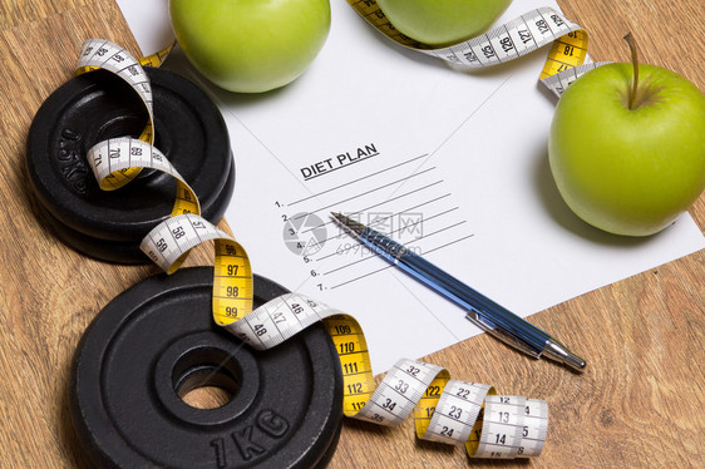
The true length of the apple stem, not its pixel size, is 3.6 cm.
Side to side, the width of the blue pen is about 1.0 cm.
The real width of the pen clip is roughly 0.4 cm.
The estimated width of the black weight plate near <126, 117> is 9.6 cm.
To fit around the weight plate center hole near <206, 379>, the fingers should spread 3.1 cm.
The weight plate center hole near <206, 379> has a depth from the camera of 60.8 cm.
